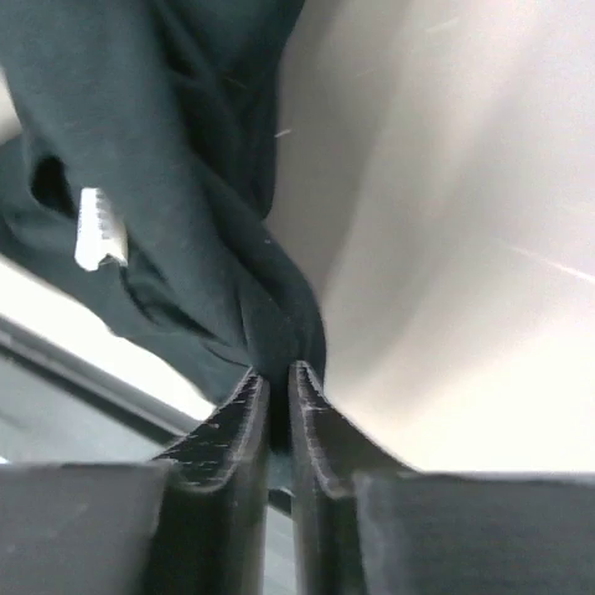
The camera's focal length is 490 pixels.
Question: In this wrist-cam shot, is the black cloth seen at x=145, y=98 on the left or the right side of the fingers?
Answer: Left

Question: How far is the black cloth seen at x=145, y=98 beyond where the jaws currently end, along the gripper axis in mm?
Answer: About 76 millimeters

